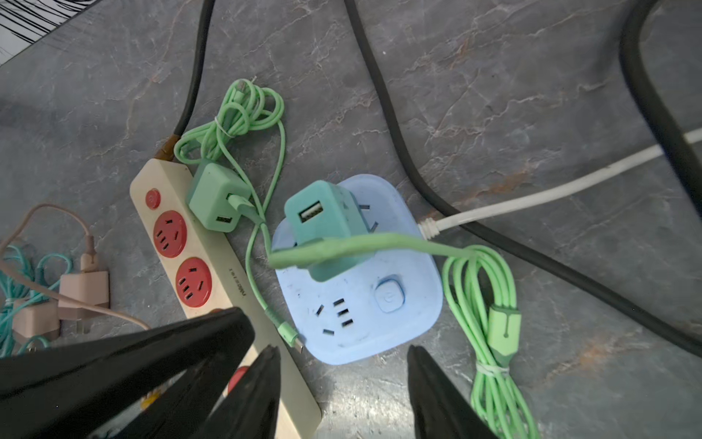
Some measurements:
### To slide the beige power strip to the nearest side edge of the photo, which way should it move, right or left?
a: right
b: left
b: left

### Suppose a grasp at the current spot misses the beige power strip. Seen from the camera, which side of the empty grasp is the beige power strip on, left or right?
a: left
b: right
a: left

